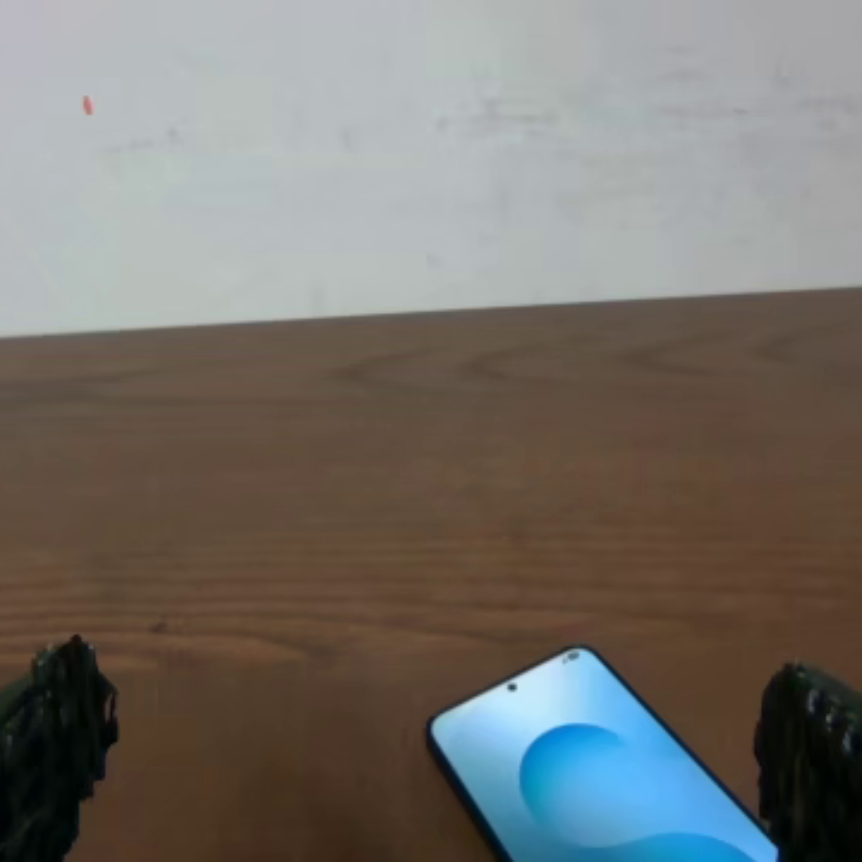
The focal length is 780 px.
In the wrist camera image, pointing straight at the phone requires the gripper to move down.
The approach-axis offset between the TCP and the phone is 11 centimeters.
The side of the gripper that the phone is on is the right.
